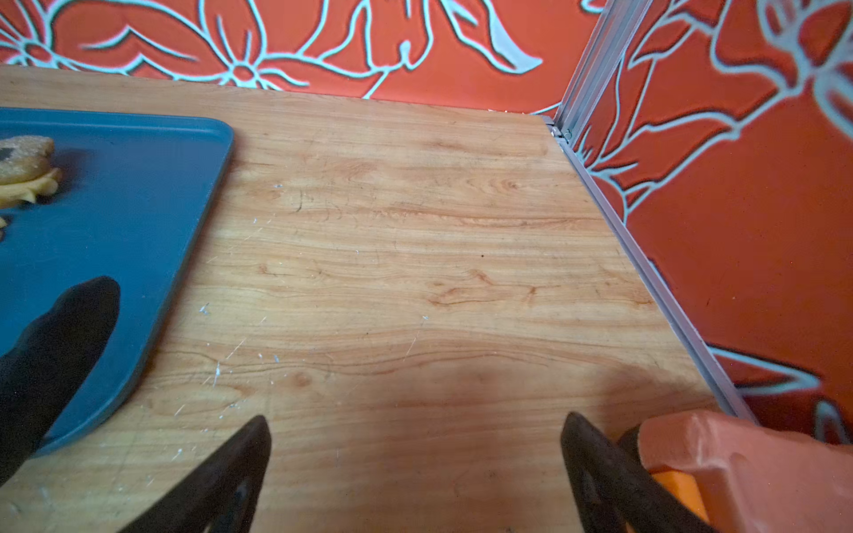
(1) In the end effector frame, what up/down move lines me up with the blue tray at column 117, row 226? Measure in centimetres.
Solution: up 1.2
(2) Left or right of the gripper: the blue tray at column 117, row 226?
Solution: left
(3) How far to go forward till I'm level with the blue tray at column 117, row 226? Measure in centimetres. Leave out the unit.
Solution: 13.7
